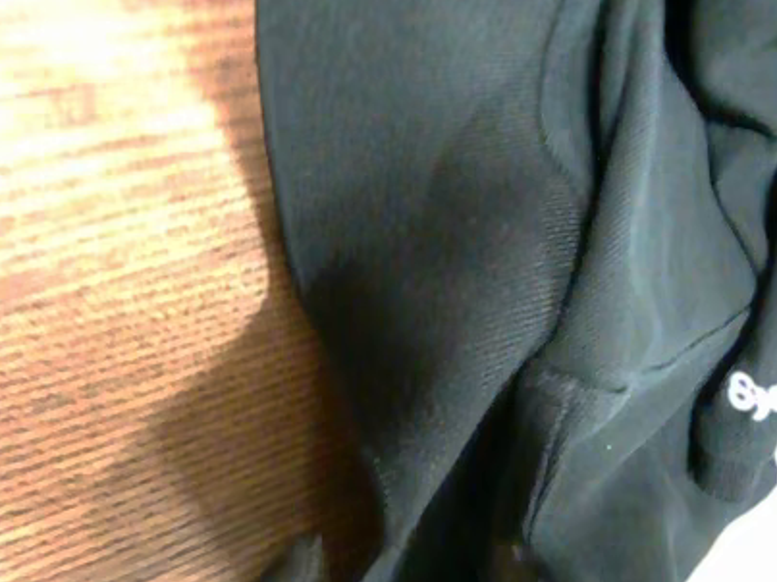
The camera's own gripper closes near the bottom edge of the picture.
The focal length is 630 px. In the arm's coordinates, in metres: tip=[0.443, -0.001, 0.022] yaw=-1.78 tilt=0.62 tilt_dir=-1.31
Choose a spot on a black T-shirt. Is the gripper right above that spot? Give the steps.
Black T-shirt: pixel (606, 280)
Where the gripper would land: (307, 472)
Offset right in the picture ~ 0.051 m
Offset up in the picture ~ 0.040 m
Picture right, in the arm's axes = (cos(yaw), sin(yaw)) = (cos(-1.78), sin(-1.78)) = (-0.208, -0.978)
Picture up, in the arm's axes = (-sin(yaw), cos(yaw)) = (0.978, -0.208)
Move = offset right * picture right + offset up * picture up = 0.051 * (-0.208, -0.978) + 0.040 * (0.978, -0.208) = (0.029, -0.058) m
Target = tip + move = (0.443, -0.001) + (0.029, -0.058) = (0.472, -0.059) m
Distance to move = sqrt(0.029**2 + (-0.058)**2) = 0.065 m
Lined up (within 0.02 m)? 0.065 >= 0.02, so no
